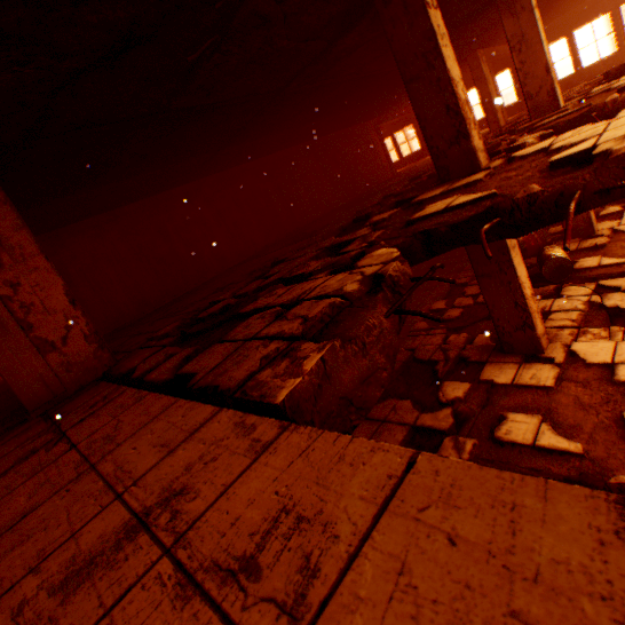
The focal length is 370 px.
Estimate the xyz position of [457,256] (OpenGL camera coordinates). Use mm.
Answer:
(4734, 1830, -12054)

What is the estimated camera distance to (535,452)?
437 centimetres

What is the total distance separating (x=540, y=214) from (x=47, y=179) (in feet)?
20.5

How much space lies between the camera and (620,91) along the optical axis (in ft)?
20.8

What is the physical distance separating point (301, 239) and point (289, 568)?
800cm

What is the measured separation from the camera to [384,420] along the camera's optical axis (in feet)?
19.9

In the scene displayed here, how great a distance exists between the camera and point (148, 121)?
16.5ft

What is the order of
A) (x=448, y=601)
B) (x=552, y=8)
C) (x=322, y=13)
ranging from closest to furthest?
(x=448, y=601), (x=322, y=13), (x=552, y=8)

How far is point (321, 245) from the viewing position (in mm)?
5179

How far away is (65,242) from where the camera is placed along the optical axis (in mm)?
8334

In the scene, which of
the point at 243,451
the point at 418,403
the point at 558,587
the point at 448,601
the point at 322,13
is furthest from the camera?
the point at 418,403

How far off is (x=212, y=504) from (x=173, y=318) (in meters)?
5.26

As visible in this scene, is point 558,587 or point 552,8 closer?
point 558,587

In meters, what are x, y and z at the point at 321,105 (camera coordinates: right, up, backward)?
(0.20, 5.19, -9.07)

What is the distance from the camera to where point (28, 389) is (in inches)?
149

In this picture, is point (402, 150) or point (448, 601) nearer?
point (448, 601)

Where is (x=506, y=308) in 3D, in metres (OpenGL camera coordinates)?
(3.03, 0.07, -5.78)

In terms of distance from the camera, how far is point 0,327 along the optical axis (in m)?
3.67

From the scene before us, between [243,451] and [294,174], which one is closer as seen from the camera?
[243,451]

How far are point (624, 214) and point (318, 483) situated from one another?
1125 cm

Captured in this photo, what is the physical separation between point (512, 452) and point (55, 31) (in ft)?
19.9

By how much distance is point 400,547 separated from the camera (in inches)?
30.2

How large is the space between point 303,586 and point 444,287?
10139 millimetres
